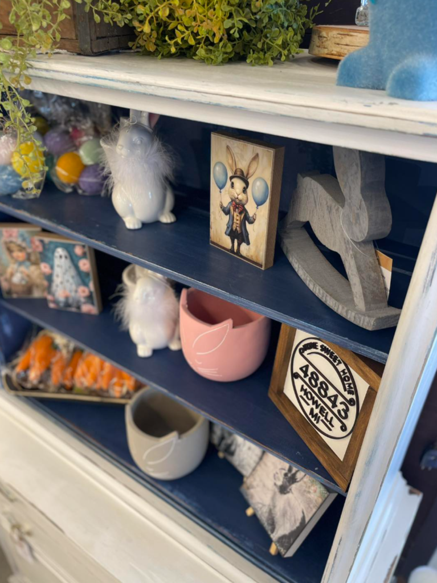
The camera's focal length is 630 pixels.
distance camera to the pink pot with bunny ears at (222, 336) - 95.7cm
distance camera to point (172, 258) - 90.3cm
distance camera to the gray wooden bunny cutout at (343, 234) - 78.8cm
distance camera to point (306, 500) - 98.0cm
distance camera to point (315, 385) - 87.8cm
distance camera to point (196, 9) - 76.2cm
